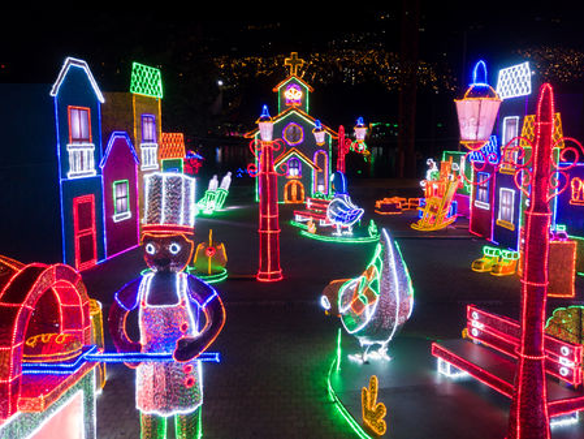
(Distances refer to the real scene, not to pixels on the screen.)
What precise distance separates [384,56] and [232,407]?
31426 mm

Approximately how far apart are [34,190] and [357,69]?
25979 mm

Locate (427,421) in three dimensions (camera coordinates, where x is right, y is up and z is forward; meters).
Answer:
(1.58, -2.36, 6.46)

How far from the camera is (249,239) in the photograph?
63.2 ft

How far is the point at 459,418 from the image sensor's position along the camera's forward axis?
6.52m

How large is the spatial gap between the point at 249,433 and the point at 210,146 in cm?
3914

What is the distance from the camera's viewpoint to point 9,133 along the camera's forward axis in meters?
12.8

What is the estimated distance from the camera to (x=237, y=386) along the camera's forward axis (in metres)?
7.89

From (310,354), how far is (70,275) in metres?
5.20

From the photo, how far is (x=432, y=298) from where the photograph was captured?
12059 mm

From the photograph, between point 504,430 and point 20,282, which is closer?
point 20,282

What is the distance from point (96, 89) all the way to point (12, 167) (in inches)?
138

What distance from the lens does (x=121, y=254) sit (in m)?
16.8

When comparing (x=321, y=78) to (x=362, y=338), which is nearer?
(x=362, y=338)

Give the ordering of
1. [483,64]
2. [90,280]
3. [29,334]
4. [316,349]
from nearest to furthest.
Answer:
1. [483,64]
2. [29,334]
3. [316,349]
4. [90,280]

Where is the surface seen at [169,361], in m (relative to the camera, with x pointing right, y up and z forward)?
(-1.18, -1.37, 5.45)

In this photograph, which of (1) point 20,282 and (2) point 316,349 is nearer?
(1) point 20,282

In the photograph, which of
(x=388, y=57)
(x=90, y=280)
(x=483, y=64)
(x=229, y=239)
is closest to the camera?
(x=483, y=64)

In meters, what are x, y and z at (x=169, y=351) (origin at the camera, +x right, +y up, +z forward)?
(-1.21, -1.31, 5.60)

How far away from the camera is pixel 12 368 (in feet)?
11.9

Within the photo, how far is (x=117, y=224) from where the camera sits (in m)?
16.8

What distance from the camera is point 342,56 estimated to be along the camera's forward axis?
35171mm

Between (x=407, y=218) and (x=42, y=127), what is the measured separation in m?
15.4
